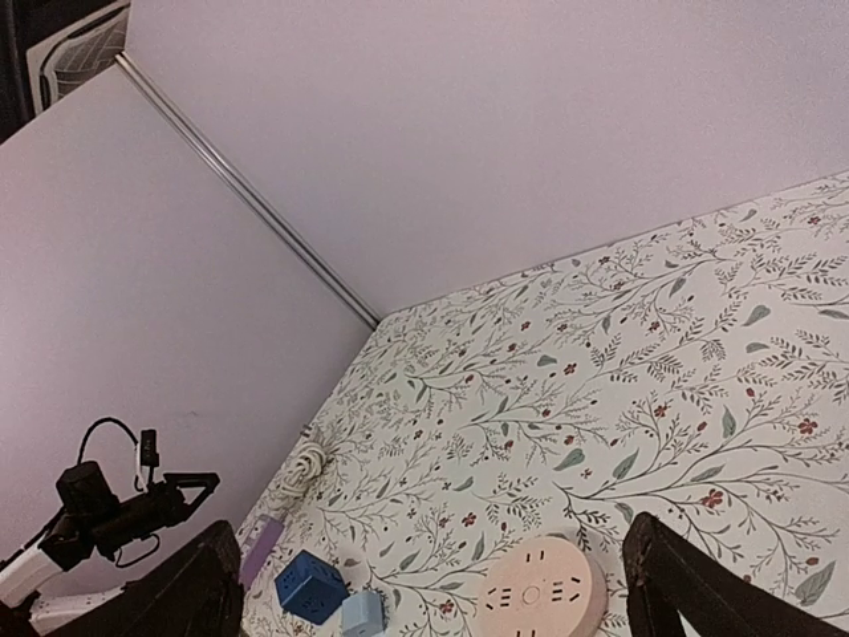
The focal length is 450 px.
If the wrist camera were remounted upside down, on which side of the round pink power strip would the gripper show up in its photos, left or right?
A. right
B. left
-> A. right
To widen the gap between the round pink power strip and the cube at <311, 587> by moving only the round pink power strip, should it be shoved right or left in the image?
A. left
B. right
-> B. right
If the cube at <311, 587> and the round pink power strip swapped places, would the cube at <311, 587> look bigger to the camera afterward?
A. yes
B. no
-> A. yes
